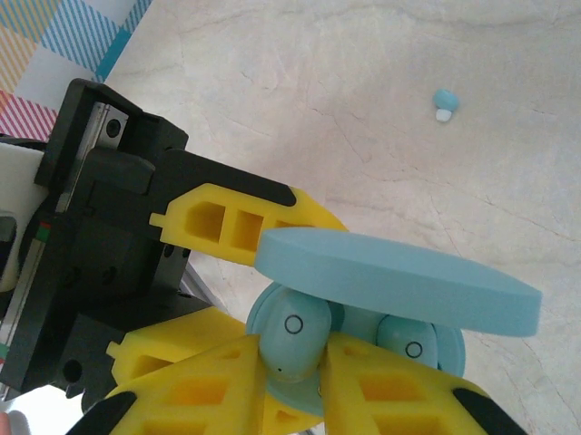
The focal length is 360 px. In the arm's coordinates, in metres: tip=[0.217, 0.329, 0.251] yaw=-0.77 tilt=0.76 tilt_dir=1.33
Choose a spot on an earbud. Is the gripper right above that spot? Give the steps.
Earbud: pixel (297, 326)
Spot straight below the gripper: (291, 353)
Gap right in the image ≈ 0.008 m
Gap up in the image ≈ 0.009 m
Image right, in the arm's axes = (cos(yaw), sin(yaw)) = (cos(-0.77), sin(-0.77)) = (0.718, -0.696)
Image up, in the arm's axes = (-sin(yaw), cos(yaw)) = (0.696, 0.718)
Move = gap right × image right + gap up × image up = 0.008 × (0.718, -0.696) + 0.009 × (0.696, 0.718) = (0.012, 0.001) m
Target = tip + move = (0.217, 0.329) + (0.012, 0.001) = (0.229, 0.330) m
Length of the move = √(0.012² + 0.001²) = 0.012 m
Lined up (within 0.02 m)? 0.012 < 0.02, so yes
